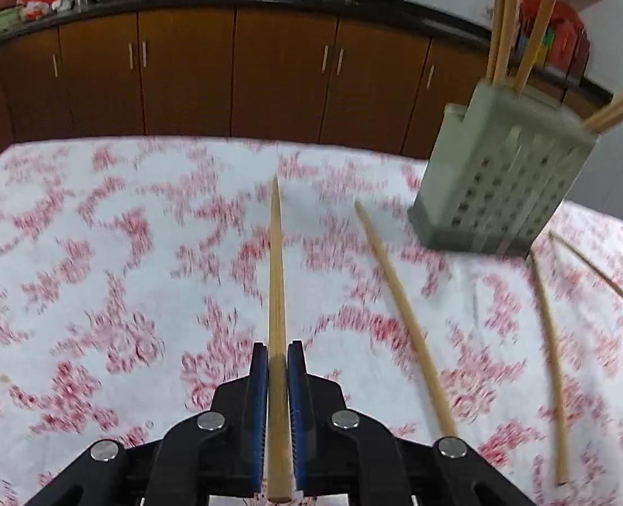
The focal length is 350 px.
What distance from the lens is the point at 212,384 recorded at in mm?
167

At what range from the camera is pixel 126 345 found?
0.172 meters

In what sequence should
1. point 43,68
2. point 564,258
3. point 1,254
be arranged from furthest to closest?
point 43,68
point 564,258
point 1,254

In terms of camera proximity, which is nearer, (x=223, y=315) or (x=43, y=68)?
(x=223, y=315)

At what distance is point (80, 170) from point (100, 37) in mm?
1215

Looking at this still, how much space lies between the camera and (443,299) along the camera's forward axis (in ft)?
0.792

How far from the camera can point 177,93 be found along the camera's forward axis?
1.233m

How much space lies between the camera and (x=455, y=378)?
0.636 feet

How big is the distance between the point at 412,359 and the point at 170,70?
1.390 m

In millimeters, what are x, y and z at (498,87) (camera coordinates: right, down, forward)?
(122, -106, 180)

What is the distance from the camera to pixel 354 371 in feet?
0.617

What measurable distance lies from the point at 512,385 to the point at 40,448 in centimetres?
28.6

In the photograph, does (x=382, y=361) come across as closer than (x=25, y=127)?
Yes

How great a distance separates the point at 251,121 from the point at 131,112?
20.80 inches

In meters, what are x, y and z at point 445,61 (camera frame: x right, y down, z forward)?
(0.579, -0.800, 1.215)

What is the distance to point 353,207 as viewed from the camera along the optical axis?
0.999 ft

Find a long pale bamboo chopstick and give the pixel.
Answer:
[277,284]

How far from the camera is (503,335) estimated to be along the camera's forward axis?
0.224m

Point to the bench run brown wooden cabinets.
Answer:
(190, 71)
